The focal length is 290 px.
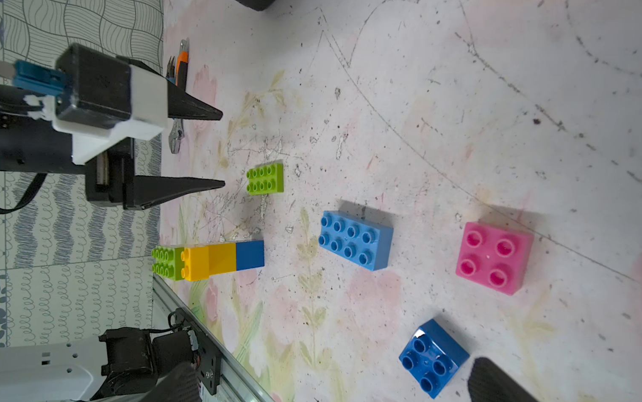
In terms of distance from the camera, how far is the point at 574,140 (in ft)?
0.48

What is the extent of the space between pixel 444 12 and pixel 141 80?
20.1 cm

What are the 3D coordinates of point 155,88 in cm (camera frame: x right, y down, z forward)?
(-9.8, -6.2, 17.5)

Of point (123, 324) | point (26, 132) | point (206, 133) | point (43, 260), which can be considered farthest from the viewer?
point (123, 324)

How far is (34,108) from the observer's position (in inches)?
8.16

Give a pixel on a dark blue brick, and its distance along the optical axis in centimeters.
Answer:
[432,358], 18.2 centimeters

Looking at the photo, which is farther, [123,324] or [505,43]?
[123,324]

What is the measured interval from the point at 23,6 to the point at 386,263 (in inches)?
31.29

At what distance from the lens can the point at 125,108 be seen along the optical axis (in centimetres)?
16.4

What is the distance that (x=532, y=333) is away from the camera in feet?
0.52

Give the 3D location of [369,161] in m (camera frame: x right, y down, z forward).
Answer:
(0.043, -0.032, 0.247)

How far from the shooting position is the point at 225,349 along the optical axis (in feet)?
1.47

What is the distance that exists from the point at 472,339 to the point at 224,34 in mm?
490

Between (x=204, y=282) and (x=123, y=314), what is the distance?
386 mm

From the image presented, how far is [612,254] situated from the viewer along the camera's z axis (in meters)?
0.14

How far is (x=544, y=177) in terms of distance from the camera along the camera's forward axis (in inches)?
6.17

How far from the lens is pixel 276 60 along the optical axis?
0.35 metres
